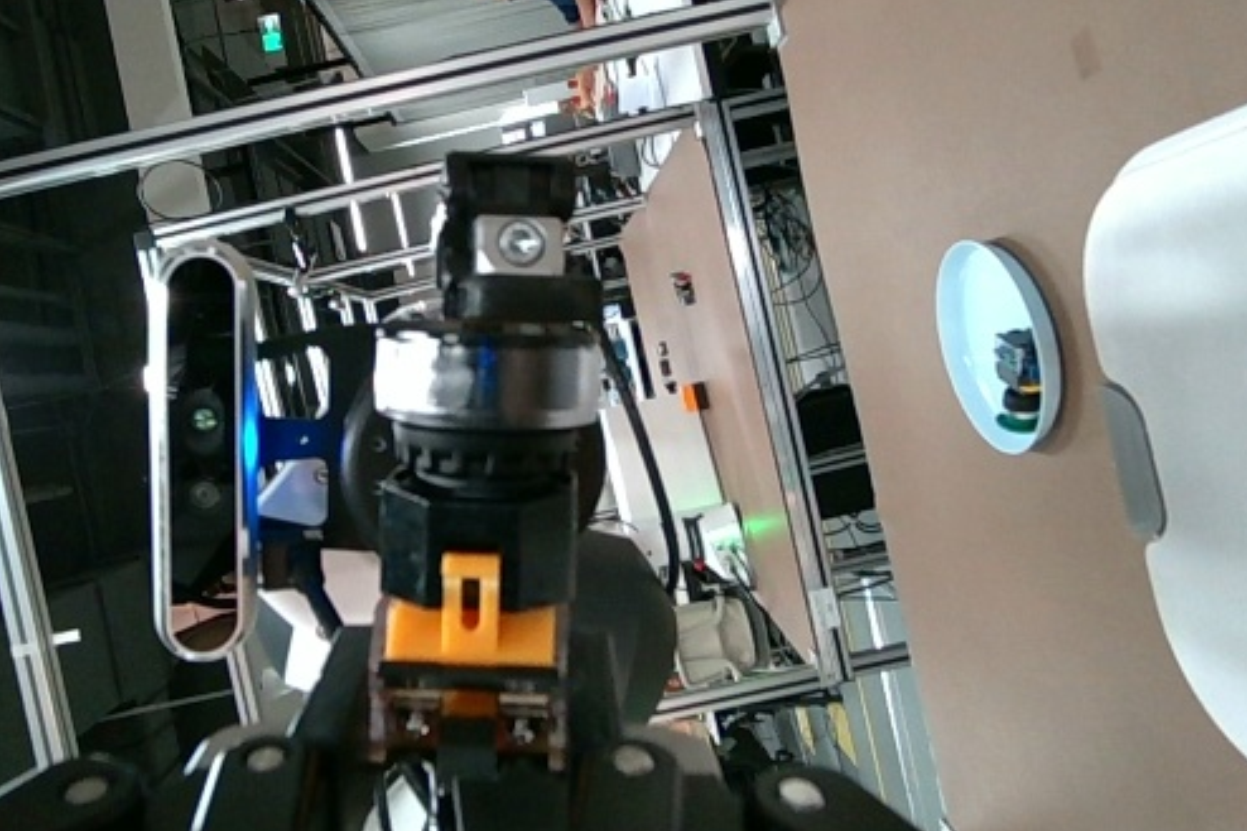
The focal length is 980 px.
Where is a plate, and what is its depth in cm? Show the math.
Pixel: (988, 296)
Opposite edges: (973, 241), (1025, 452)
Size in the image = √((1025 − 973)² + (452 − 241)²) = 217 px
Real size ≈ 18.0 cm
Distance from the camera = focal length × real size / size in the image = 980 × 18.0 / 217 = 81.3 cm
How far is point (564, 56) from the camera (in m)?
1.29
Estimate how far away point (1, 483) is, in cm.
135.0
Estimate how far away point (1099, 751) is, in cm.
81.5
